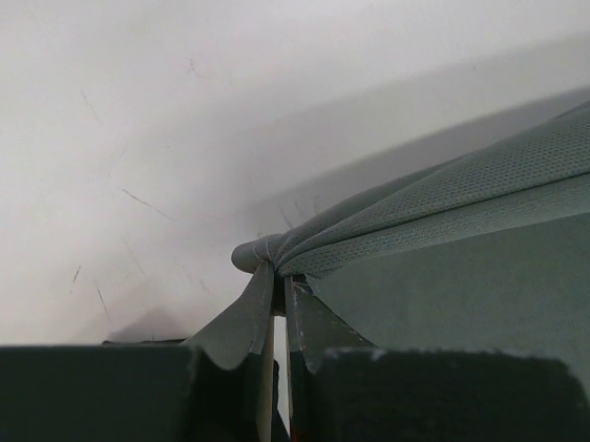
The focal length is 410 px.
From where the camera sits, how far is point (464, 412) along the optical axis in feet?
0.100

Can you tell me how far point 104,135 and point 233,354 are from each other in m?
0.251

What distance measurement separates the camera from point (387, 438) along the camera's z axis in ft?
0.097

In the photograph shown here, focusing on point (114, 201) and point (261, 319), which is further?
point (114, 201)

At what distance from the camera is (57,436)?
0.096 feet

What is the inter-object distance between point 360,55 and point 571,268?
158 millimetres

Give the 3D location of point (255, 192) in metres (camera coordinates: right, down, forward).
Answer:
(-0.025, -0.018, 0.256)

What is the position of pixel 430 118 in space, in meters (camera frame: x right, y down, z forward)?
(0.076, -0.057, 0.232)

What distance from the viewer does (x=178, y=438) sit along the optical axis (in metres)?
0.034

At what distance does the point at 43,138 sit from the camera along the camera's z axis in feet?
0.944

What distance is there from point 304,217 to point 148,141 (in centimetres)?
11.6

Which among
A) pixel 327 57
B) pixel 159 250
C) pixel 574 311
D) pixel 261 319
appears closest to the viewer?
pixel 261 319

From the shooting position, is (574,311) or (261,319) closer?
(261,319)

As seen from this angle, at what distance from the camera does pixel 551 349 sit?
0.214m

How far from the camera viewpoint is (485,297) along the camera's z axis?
8.20 inches

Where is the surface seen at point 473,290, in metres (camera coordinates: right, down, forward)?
(0.090, 0.035, 0.209)

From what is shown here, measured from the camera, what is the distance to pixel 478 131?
227 millimetres

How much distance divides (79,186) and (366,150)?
19.9cm

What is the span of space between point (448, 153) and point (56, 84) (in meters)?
0.264

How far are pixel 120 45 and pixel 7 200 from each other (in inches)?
5.65

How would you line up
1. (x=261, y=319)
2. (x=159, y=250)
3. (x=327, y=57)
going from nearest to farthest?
(x=261, y=319) < (x=327, y=57) < (x=159, y=250)

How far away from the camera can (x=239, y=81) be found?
0.253 m

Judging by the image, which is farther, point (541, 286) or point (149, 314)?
point (149, 314)
